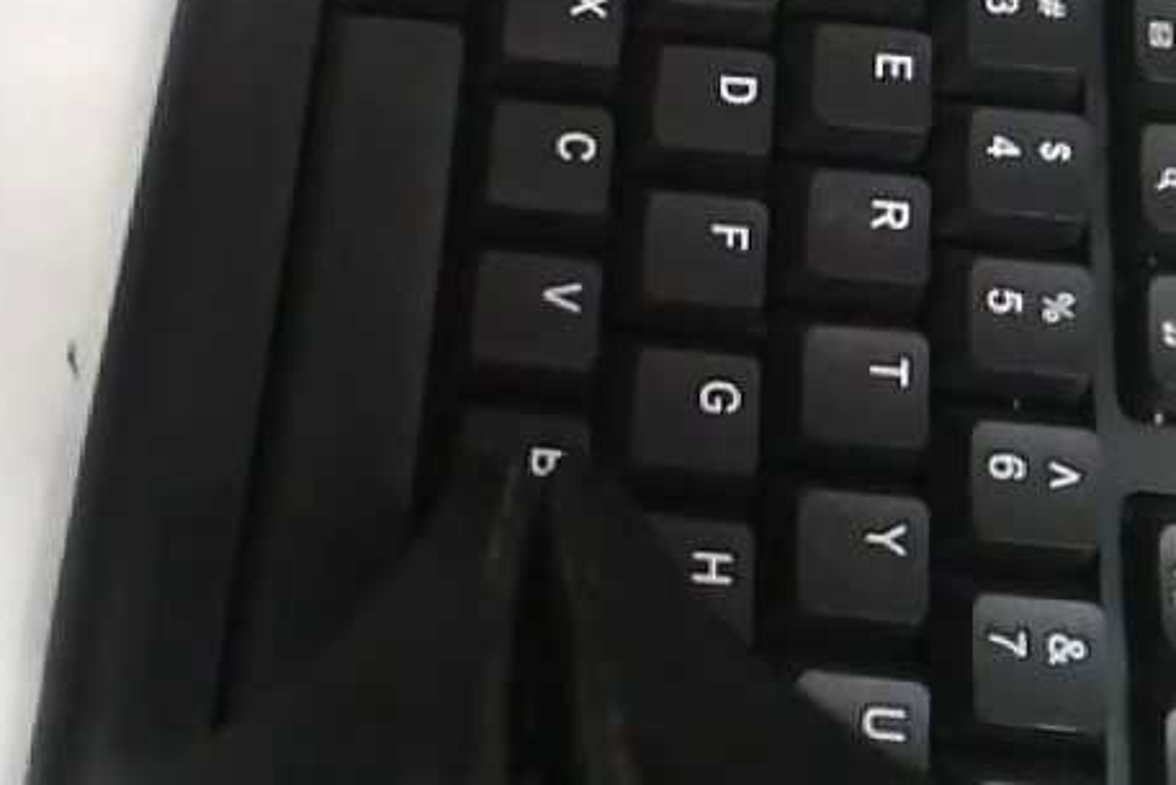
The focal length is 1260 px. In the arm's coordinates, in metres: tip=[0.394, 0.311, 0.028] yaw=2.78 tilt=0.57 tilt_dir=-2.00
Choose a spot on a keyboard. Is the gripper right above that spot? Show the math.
Keyboard: pixel (768, 104)
Spot straight below the gripper: (520, 603)
Error right in the image ~ 0.030 m
Error up in the image ~ 0.059 m
Image right, in the arm's axes = (cos(yaw), sin(yaw)) = (cos(2.78), sin(2.78)) = (-0.935, 0.354)
Image up, in the arm's axes = (-sin(yaw), cos(yaw)) = (-0.354, -0.935)
Move = error right * image right + error up * image up = 0.030 * (-0.935, 0.354) + 0.059 * (-0.354, -0.935) = (-0.049, -0.045) m
Goal = tip + move = (0.394, 0.311) + (-0.049, -0.045) = (0.345, 0.266) m
Length of the move = sqrt((-0.049)**2 + (-0.045)**2) = 0.067 m
Lined up (within 0.02 m)? 0.067 >= 0.02, so no
